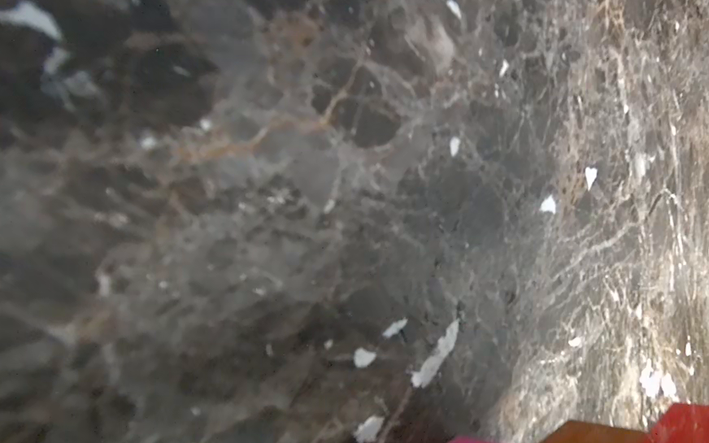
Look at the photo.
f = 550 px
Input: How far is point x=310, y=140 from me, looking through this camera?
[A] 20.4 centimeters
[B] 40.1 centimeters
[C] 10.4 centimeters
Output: C
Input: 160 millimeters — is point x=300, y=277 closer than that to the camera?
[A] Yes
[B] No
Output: A
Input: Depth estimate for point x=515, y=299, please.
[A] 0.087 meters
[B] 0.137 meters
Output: B
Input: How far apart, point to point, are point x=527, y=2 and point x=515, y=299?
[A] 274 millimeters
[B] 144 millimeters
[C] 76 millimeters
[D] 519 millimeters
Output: C
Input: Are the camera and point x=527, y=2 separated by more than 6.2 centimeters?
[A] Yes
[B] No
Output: A
